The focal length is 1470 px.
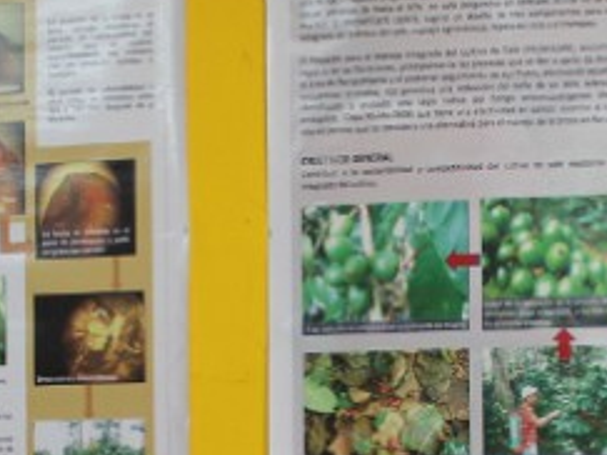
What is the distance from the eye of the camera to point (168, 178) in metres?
2.31

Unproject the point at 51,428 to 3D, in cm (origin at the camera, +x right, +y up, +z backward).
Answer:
(-39, -31, -230)

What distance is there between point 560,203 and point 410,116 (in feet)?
0.86

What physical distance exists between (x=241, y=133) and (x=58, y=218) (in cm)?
32

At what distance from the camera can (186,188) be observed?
2.30m

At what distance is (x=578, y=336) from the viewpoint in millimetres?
2159

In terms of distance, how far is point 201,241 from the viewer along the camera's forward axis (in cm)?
229

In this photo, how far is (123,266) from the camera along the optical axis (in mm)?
2303

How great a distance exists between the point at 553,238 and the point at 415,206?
212 mm

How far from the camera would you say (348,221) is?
224 cm

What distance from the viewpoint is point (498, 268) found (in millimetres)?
2190

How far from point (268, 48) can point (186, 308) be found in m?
0.42

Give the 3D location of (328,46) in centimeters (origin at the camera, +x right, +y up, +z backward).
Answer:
(4, 28, -227)

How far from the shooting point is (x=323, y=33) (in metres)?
2.28

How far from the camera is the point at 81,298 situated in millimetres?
2310

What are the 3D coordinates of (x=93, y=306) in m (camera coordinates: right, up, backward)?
(-0.33, -0.12, -2.30)

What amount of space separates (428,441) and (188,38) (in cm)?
73

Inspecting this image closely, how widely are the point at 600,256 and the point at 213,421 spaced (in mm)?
638
